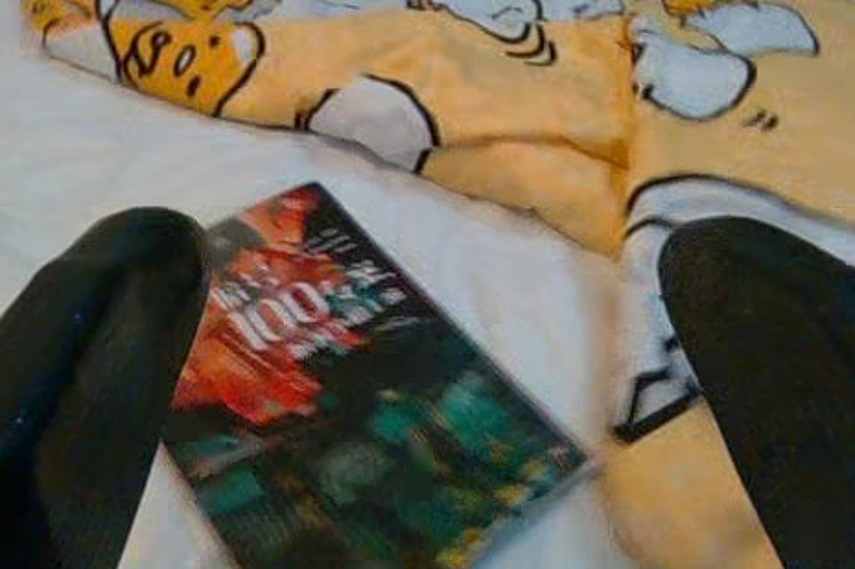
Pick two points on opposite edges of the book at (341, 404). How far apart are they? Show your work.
True size ~ 13.6 cm
Edges: (216, 529), (438, 309)
Size in pixels = sqrt((438 - 216)**2 + (529 - 309)**2) = 313 px
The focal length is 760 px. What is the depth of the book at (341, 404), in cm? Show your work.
Distance = focal length * true size / size in pixels = 760 * 13.6 / 313 = 33.0 cm
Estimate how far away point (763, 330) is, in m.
0.082
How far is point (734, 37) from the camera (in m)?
0.669
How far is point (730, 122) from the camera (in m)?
0.445
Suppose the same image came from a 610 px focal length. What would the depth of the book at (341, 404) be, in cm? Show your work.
Distance = focal length * true size / size in pixels = 610 * 13.6 / 313 = 26.5 cm
